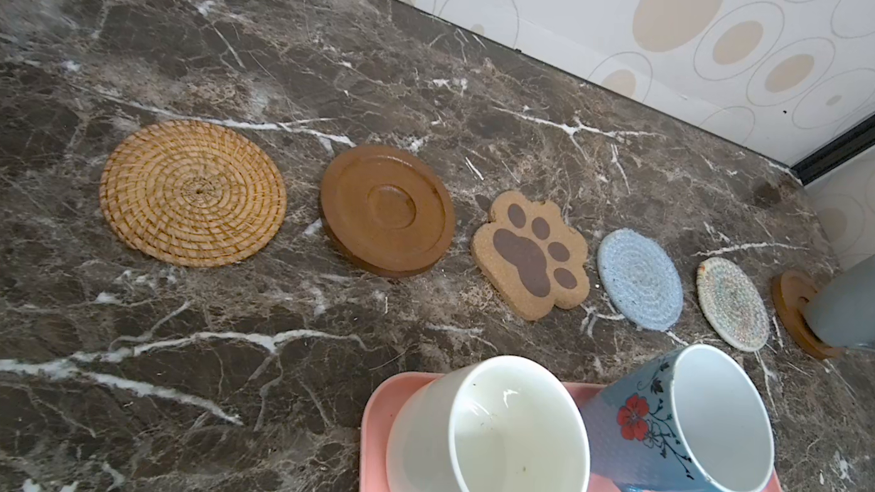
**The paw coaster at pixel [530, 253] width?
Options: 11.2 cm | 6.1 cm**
11.2 cm

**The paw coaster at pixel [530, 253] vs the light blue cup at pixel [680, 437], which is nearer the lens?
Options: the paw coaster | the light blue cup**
the light blue cup

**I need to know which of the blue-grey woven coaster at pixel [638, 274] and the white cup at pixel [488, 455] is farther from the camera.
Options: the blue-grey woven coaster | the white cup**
the blue-grey woven coaster

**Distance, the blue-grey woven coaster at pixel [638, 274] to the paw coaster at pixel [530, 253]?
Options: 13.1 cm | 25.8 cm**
13.1 cm

